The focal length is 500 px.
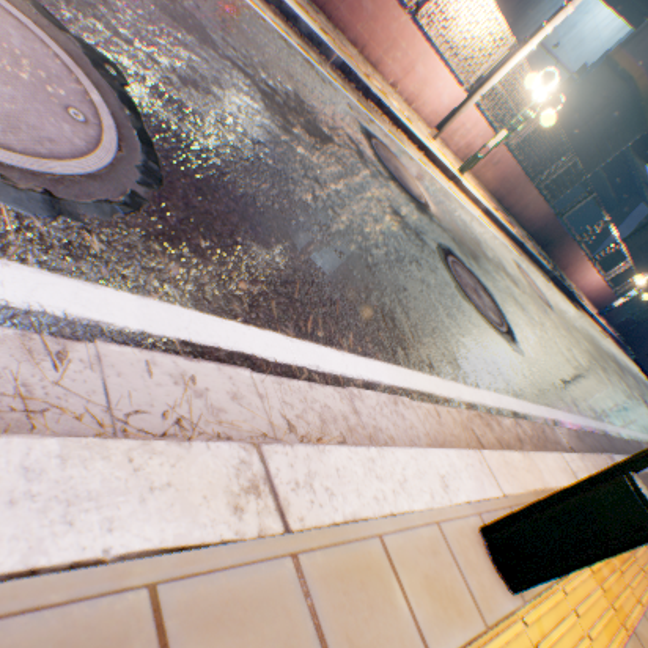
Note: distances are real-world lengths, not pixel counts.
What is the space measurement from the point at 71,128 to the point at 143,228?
1.48 feet

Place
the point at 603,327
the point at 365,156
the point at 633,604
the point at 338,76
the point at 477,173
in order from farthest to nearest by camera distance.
the point at 603,327 → the point at 477,173 → the point at 338,76 → the point at 365,156 → the point at 633,604

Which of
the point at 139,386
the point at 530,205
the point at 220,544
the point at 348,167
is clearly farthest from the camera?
the point at 530,205

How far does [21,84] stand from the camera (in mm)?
1785

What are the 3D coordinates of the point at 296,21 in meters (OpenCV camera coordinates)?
(-0.36, -3.86, 6.88)

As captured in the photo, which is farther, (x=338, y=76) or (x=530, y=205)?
(x=530, y=205)

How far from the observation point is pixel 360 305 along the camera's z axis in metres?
2.85

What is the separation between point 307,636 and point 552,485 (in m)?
2.22

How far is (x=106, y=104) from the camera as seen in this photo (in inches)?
83.9

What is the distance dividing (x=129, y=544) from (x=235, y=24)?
503 cm

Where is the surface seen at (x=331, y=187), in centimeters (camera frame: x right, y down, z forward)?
(5, -100, 387)

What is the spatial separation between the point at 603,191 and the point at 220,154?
74239mm

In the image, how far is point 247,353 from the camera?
177 centimetres

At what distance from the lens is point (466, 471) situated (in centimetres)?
198

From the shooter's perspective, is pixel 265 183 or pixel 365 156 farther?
pixel 365 156

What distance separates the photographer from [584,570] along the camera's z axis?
2245mm

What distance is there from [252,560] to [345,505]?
376mm

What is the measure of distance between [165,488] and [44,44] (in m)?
1.97

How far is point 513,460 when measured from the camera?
249 cm

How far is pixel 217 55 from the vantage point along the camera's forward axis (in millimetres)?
3767

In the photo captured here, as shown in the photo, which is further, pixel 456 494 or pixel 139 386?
pixel 456 494

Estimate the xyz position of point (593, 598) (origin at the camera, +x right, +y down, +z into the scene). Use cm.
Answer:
(118, 121, 211)

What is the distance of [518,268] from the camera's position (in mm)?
10946
